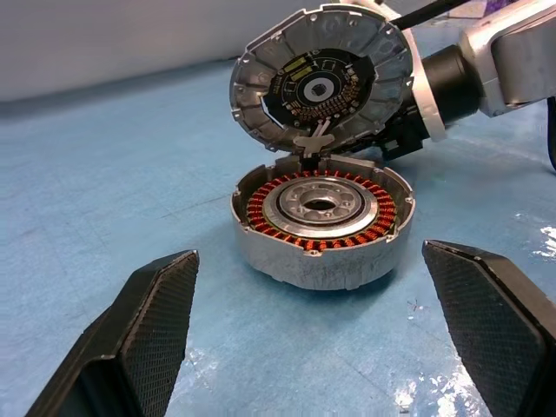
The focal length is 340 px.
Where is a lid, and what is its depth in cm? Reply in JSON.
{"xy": [319, 82], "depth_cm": 17.9}
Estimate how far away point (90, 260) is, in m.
0.190
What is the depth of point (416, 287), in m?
0.171
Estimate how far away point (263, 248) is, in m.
0.156
